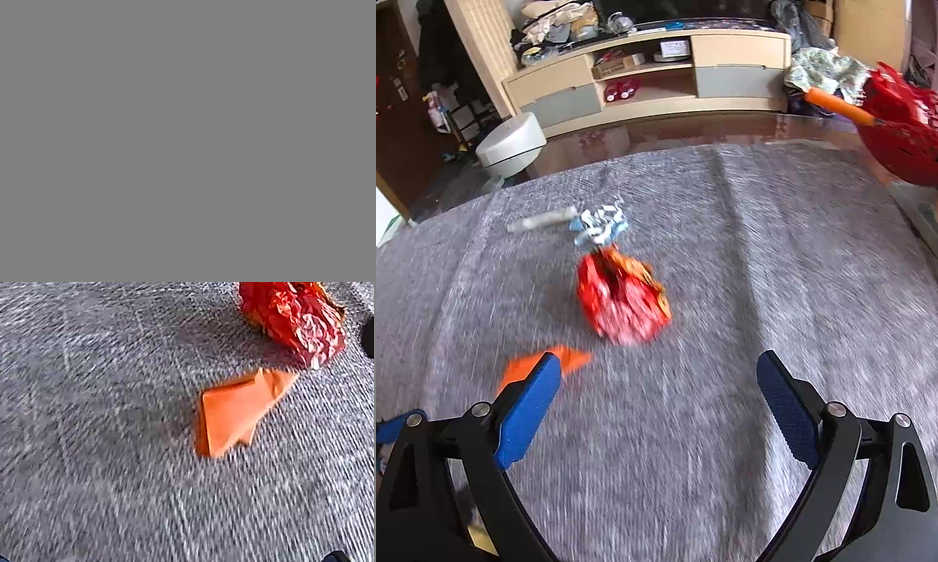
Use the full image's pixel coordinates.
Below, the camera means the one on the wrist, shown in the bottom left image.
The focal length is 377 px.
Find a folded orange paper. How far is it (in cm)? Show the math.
Location: (238, 411)
Edge pixels: (233, 379), (253, 432)
Size in pixels = sqrt((253 - 233)^2 + (432 - 379)^2) = 57 px
Real size: about 2.6 cm
Depth = focal length * real size / size in pixels = 377 * 2.6 / 57 = 17.2 cm
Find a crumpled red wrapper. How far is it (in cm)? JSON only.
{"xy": [294, 312], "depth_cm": 19.1}
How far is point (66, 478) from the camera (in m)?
0.156
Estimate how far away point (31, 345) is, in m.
0.186
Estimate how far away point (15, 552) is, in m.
0.138
